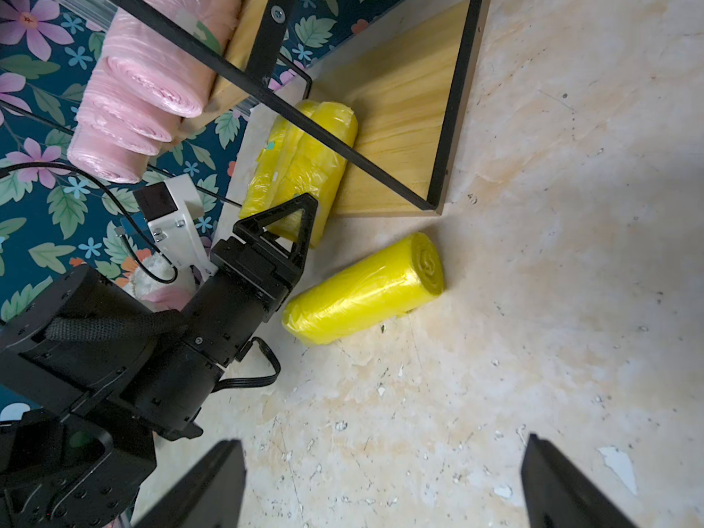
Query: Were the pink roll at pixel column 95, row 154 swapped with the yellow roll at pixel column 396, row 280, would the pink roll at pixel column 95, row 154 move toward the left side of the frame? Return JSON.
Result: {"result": "no"}
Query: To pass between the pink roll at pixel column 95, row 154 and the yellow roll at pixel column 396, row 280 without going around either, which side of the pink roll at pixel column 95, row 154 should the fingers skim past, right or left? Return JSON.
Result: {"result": "right"}
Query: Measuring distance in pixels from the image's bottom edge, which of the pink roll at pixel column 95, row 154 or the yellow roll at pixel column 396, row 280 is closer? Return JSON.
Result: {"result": "the yellow roll"}
